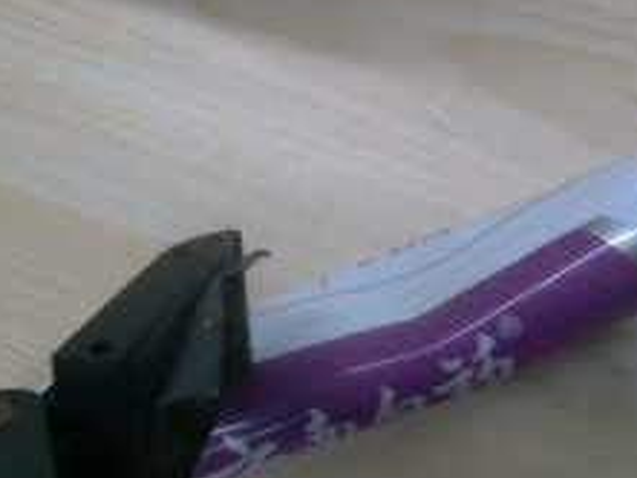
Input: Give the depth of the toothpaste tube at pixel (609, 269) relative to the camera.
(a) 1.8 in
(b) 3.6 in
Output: (b)
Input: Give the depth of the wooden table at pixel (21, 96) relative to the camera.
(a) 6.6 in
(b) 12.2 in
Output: (a)
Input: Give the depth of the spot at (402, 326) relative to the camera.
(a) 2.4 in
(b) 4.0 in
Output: (b)
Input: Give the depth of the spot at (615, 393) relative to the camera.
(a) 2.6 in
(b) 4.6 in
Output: (b)
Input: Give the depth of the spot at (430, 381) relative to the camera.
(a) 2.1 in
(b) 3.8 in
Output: (b)
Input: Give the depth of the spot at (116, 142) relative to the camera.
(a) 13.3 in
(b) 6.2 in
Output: (b)
